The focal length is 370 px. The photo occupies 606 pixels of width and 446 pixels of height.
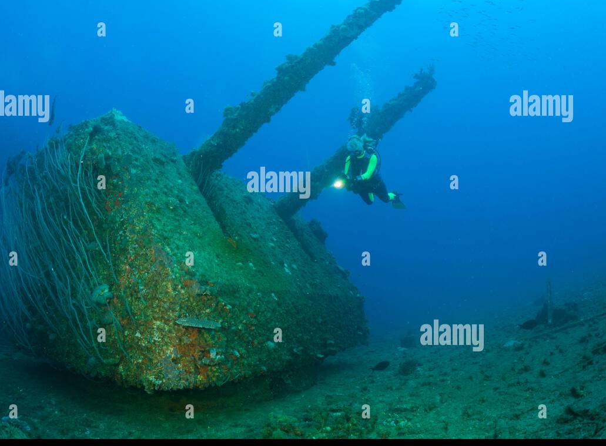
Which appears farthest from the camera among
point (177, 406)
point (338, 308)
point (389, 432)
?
point (338, 308)

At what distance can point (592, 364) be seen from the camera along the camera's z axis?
5.25 m

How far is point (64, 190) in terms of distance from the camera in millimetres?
5668

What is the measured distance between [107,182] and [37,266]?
5.56 ft

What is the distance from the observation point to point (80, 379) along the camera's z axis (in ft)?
17.0

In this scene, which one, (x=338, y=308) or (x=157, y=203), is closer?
(x=157, y=203)

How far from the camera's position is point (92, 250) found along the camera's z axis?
206 inches

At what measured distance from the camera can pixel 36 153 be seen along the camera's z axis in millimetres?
6424

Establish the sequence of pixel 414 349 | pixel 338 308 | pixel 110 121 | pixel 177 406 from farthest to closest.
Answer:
pixel 414 349 > pixel 338 308 > pixel 110 121 > pixel 177 406

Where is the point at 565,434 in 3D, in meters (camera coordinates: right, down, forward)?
(2.09, 1.69, 3.20)

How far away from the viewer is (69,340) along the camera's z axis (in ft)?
16.5

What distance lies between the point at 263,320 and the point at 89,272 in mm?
2593

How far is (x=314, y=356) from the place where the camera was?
21.7 ft

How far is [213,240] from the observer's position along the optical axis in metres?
6.06

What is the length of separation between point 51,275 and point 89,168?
173 centimetres

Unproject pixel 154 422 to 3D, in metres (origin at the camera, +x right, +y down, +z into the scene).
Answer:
(-1.80, 2.40, 4.46)

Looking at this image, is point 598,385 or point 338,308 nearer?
point 598,385

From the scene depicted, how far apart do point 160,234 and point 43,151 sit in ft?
10.6

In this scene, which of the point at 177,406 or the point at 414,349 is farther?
the point at 414,349

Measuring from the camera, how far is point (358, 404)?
5.06 m

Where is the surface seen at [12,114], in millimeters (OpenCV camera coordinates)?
(-6026, -2255, 7262)

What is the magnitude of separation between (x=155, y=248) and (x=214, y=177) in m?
3.65

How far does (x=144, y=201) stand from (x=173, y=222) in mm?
524
